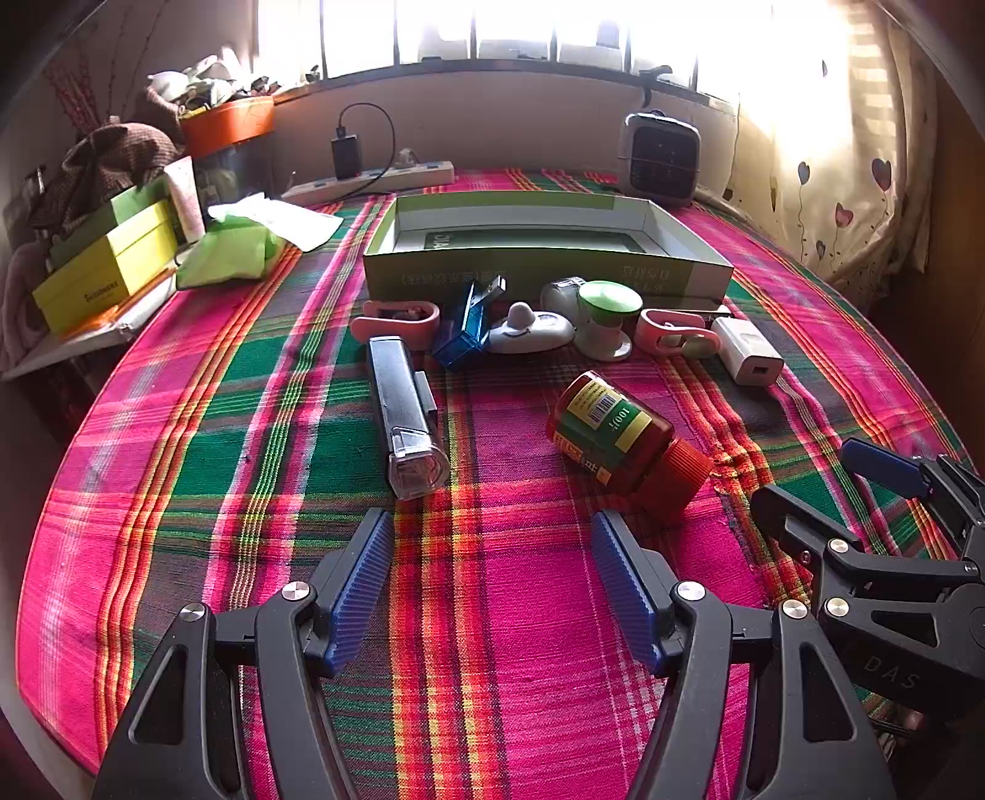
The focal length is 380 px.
Input: The red-capped bottle at x=600, y=426: how wide? Tell me briefly.
Output: I'd say 1 inch.
Input: What's the camera depth reading for the power strip at x=432, y=173? Tell me briefly.
Output: Roughly 18 inches.
Input: depth of the red-capped bottle at x=600, y=426
Tell me briefly.
Output: Estimated at 5 inches.
Input: Estimate, in the real 3D scene, the distance from the power strip at x=432, y=173 to the green cardboard box at x=446, y=226. Tell me briefly.
Output: Roughly 9 inches.
